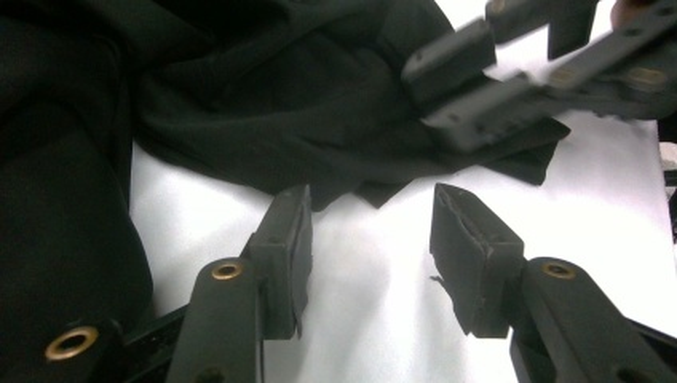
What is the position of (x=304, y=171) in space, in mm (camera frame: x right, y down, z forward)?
(-12, -7, 121)

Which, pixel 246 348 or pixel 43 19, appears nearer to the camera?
pixel 246 348

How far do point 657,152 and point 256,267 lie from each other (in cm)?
24.5

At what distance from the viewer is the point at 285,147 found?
0.120 metres

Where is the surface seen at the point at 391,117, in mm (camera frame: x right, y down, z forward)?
(24, -33, 155)

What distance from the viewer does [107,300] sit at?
0.230 ft

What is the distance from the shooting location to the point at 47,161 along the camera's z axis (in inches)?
3.10

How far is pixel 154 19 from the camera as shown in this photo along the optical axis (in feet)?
0.358

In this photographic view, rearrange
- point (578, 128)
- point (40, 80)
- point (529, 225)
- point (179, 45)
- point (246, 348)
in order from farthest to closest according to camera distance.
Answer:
point (578, 128) > point (529, 225) > point (179, 45) > point (40, 80) > point (246, 348)

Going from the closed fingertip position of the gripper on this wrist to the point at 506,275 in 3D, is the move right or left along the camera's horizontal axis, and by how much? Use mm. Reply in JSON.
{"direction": "right", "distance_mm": 24}

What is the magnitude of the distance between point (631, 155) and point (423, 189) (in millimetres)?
143

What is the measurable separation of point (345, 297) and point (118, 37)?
0.350 ft

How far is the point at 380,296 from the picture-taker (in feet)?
0.383

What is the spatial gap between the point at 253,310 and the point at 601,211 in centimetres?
17.5

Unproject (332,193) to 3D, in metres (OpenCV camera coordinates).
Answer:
(-0.002, 0.001, 0.119)

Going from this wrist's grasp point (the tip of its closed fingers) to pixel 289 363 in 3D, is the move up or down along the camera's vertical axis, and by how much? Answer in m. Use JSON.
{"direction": "down", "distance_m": 0.042}

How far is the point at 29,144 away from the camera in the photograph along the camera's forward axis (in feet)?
0.252

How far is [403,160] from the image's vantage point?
5.58 inches

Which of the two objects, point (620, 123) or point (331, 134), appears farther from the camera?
point (620, 123)

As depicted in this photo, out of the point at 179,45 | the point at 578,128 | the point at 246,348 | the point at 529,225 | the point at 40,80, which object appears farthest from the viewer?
the point at 578,128

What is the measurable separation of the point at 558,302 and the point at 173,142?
4.13 inches

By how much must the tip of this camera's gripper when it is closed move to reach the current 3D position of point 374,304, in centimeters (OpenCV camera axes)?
(0.2, 3.0, 0.1)

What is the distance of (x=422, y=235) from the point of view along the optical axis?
128 mm

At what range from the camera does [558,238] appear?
149mm

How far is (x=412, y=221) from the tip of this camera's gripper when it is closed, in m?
0.027

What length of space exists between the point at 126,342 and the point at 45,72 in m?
0.065

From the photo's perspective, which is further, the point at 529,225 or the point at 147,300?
the point at 529,225
